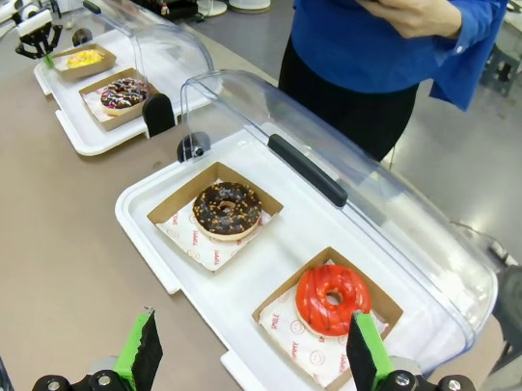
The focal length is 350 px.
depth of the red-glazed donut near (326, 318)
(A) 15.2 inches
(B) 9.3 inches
A
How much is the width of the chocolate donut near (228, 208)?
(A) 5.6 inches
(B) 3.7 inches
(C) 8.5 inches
B
